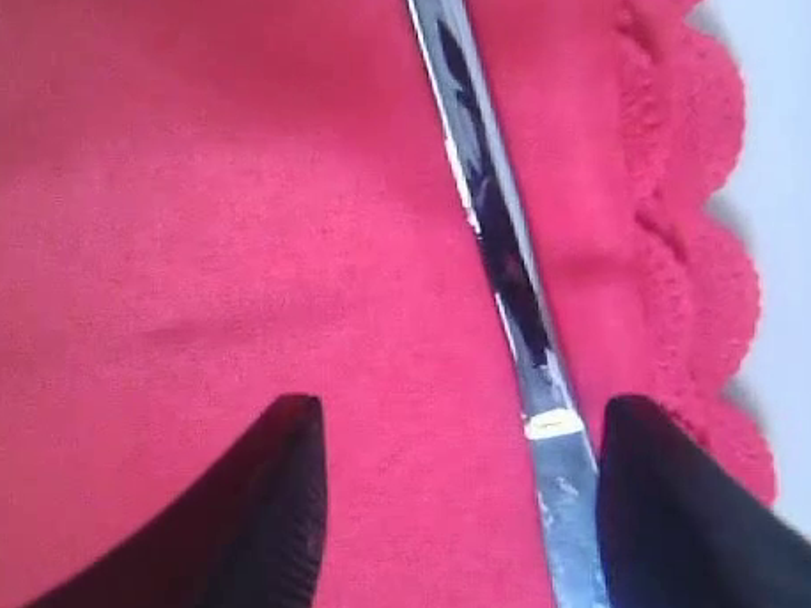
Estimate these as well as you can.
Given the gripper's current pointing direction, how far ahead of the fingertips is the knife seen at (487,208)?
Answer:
Roughly 52 mm.
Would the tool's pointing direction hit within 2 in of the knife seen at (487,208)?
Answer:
Yes.
